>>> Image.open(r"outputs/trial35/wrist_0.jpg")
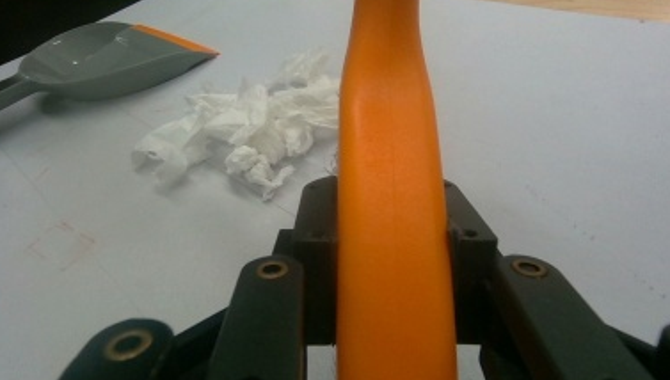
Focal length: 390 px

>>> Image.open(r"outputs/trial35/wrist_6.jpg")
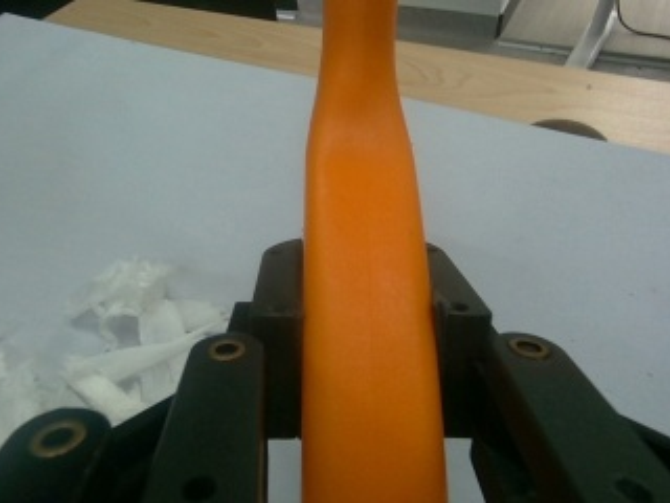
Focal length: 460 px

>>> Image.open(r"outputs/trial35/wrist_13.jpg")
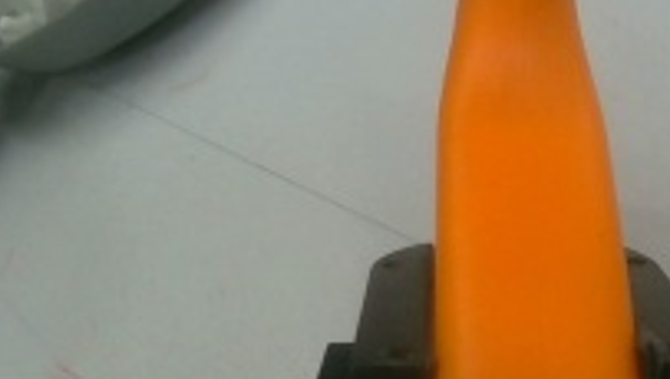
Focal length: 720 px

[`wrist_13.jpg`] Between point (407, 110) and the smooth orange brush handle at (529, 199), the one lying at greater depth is point (407, 110).
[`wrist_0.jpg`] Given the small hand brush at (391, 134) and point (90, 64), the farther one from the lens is point (90, 64).
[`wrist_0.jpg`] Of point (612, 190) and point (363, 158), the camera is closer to point (363, 158).
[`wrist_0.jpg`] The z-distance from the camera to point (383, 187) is 0.079m.
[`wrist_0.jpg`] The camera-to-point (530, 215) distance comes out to 0.199m.
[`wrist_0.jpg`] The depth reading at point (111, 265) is 0.228m.
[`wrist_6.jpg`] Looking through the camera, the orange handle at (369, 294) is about 0.080m away.
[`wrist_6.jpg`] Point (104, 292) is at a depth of 0.188m.
